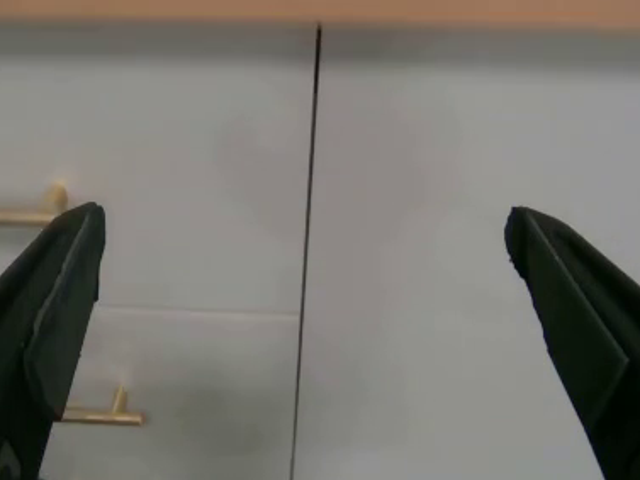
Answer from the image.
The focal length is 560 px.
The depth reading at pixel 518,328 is 51.4 centimeters.
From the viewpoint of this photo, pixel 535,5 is 28.3 centimeters away.
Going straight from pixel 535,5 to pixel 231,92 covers 16.4 centimeters.
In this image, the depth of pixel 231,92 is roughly 31.5 centimeters.
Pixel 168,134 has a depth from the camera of 33.3 centimeters.
